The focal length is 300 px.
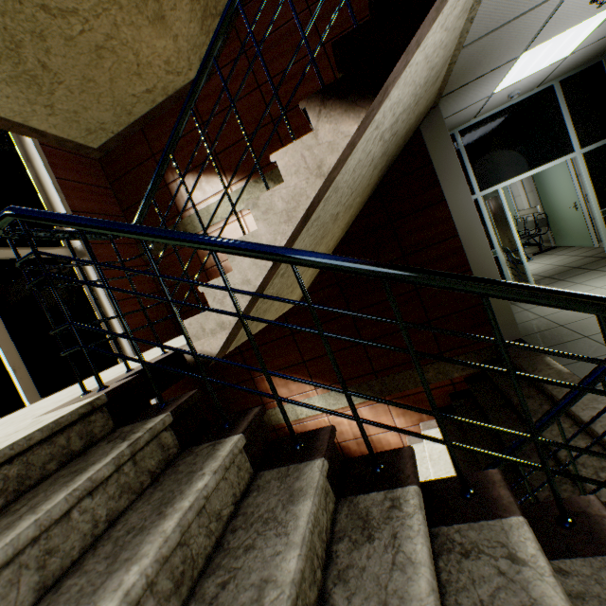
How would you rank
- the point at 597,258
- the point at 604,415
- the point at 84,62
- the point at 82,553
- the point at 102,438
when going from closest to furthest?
the point at 82,553, the point at 102,438, the point at 604,415, the point at 84,62, the point at 597,258

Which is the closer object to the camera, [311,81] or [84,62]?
[84,62]

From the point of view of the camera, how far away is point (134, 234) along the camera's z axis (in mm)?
1281

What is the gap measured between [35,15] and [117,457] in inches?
161

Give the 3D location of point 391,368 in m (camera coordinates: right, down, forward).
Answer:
(1.35, 1.00, 4.61)

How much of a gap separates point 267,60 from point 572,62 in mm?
4585

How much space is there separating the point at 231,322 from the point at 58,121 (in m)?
4.29

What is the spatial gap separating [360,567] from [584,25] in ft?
18.4

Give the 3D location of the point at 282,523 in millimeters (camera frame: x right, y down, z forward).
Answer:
(-62, 669, 921)

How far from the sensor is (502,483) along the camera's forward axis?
3.78 feet

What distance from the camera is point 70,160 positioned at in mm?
4621

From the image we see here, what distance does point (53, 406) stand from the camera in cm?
176

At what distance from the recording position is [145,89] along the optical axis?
13.6ft

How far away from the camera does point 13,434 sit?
4.09ft

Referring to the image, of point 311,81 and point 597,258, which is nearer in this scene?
point 311,81

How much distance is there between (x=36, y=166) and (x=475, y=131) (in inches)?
276

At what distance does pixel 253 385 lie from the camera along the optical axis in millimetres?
5254

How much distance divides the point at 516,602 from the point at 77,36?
513 cm

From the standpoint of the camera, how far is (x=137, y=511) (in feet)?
3.19

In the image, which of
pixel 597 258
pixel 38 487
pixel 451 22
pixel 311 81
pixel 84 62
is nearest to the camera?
pixel 38 487

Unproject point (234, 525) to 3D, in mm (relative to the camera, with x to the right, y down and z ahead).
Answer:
(-225, 731, 993)

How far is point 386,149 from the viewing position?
288 cm

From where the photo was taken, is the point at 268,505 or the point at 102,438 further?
the point at 102,438
